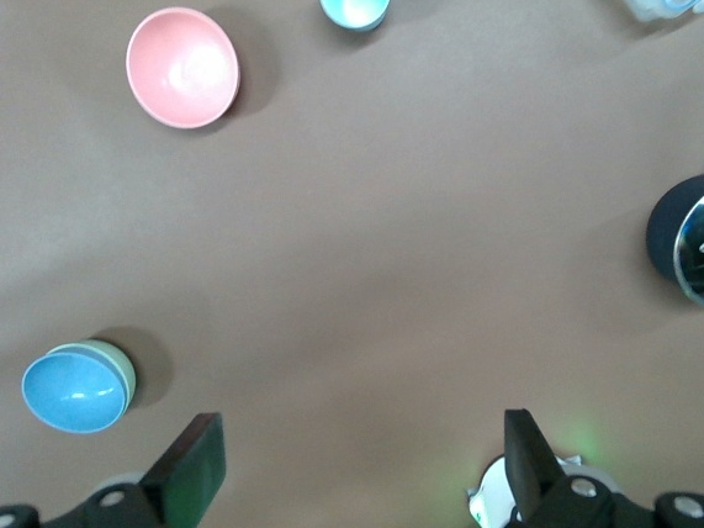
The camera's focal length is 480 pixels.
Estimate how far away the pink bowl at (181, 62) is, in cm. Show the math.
True size ≈ 13.9 cm
Edge pixels: (182, 8), (182, 127)
Apparent size = 127 - 8 = 119 px
Depth = focal length · true size / apparent size = 480 · 13.9 / 119 = 56.1 cm
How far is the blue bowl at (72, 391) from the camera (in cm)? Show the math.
True size ≈ 11.4 cm
Edge pixels: (68, 431), (80, 355)
Apparent size = √((80 - 68)² + (431 - 355)²) = 77 px
Depth = focal length · true size / apparent size = 480 · 11.4 / 77 = 71.1 cm
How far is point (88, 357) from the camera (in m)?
0.647
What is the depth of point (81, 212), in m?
0.667
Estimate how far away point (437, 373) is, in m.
0.698
